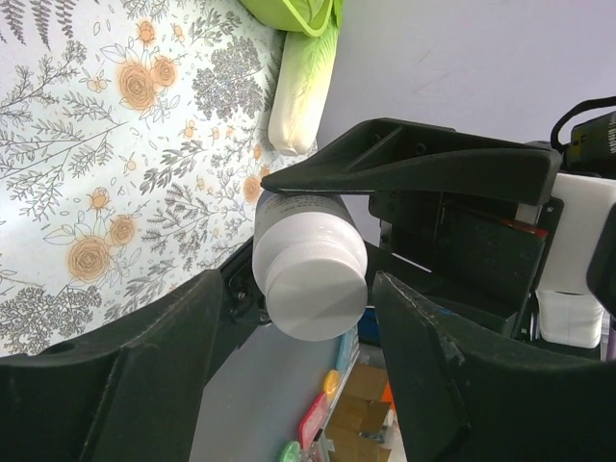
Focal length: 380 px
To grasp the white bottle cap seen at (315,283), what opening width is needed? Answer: 3.9 centimetres.
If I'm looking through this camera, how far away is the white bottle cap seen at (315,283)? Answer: 14.0 centimetres.
